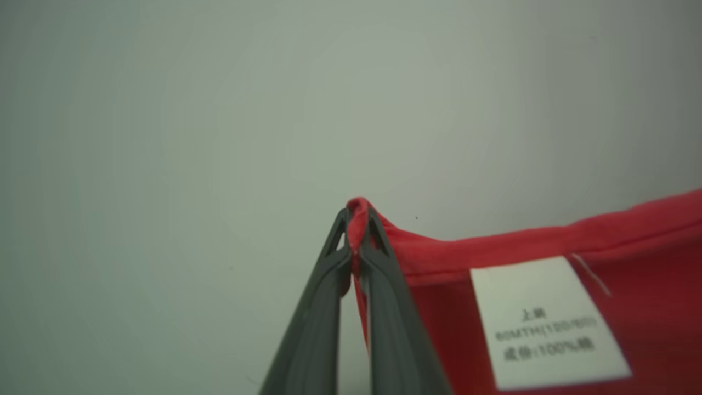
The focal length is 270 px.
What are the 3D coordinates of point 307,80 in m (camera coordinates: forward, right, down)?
(0.486, -0.073, -0.199)

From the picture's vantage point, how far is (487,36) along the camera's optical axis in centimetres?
54.6

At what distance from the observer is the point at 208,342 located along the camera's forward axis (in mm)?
473

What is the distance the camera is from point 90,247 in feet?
1.44

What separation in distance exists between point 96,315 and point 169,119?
0.37 meters

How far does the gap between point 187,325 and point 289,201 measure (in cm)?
28.9

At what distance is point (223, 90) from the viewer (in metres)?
0.47

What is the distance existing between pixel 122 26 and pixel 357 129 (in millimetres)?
446

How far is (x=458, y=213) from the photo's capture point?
475 millimetres

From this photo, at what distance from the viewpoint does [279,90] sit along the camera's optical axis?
0.48 metres

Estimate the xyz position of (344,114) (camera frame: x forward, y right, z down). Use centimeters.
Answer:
(46.4, -0.6, -13.1)

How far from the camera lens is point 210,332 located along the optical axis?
18.56 inches

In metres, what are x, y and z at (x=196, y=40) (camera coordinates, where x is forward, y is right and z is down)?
(0.468, -0.272, -0.268)

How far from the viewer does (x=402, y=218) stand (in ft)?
1.54

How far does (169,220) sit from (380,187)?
36.1 cm

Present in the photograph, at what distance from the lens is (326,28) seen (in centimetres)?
51.0

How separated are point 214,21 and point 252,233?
38.9cm

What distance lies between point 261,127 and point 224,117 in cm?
6.8
